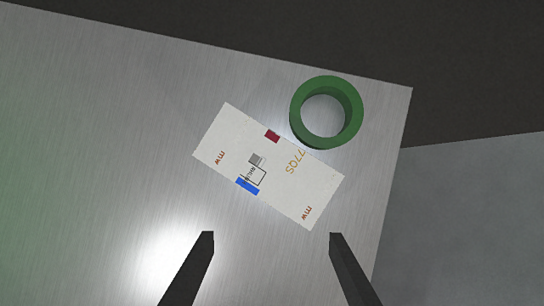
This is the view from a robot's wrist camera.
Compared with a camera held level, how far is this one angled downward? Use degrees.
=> 87
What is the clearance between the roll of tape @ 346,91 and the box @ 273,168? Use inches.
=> 0.5
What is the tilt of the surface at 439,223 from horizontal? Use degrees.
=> 90
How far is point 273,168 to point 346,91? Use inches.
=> 6.2
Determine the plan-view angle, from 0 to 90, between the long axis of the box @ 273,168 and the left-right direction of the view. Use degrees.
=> 32
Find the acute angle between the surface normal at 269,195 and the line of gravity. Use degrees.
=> 0
